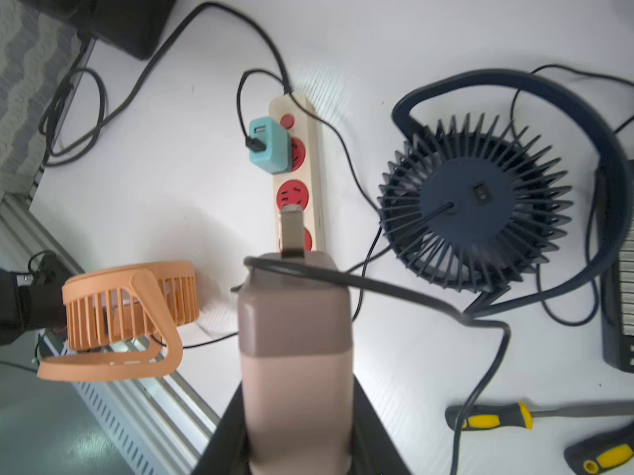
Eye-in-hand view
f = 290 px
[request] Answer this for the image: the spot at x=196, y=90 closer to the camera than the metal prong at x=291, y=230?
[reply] No
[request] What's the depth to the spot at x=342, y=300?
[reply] 6.8 cm, roughly.
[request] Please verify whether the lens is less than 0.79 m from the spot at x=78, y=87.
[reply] Yes
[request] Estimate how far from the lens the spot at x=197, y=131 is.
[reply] 39.3 cm, roughly.
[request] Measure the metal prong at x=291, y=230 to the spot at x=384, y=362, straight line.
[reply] That's roughly 25.4 cm.
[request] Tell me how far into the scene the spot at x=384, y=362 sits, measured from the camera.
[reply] Looks like 29.5 cm.
